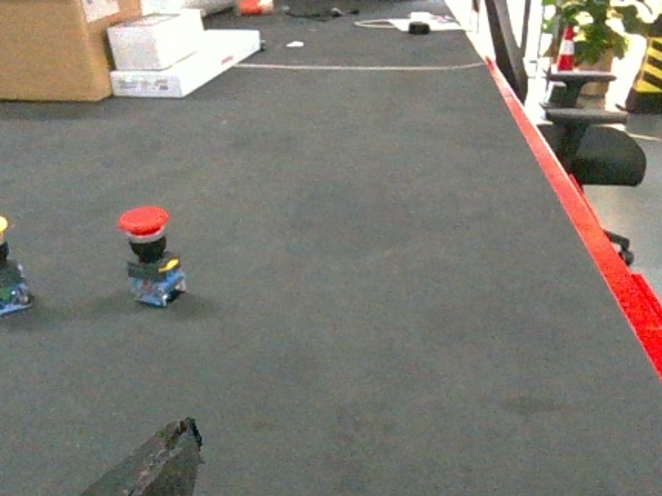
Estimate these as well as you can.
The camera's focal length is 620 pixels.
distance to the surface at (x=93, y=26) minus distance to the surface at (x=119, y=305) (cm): 64
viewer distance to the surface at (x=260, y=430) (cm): 40
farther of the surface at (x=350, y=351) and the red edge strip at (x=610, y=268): red edge strip at (x=610, y=268)
